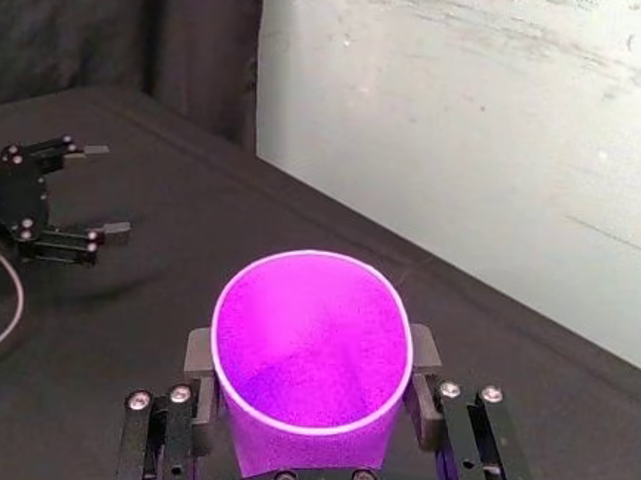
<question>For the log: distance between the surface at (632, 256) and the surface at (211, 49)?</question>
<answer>about 0.625 m</answer>
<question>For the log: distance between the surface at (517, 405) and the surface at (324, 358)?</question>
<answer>about 0.269 m</answer>
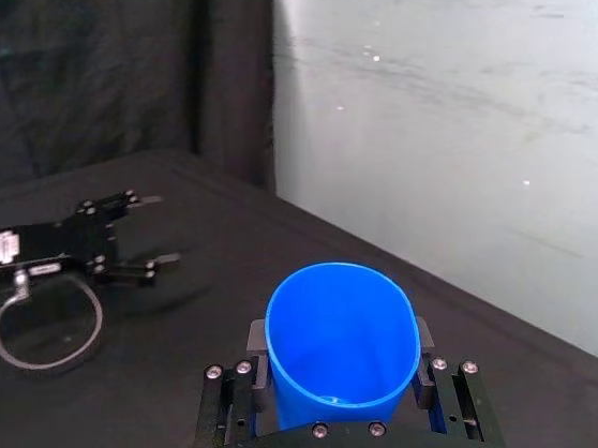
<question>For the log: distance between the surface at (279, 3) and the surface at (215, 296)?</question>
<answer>about 0.699 m</answer>
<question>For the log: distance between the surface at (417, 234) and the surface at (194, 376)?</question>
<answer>about 0.586 m</answer>
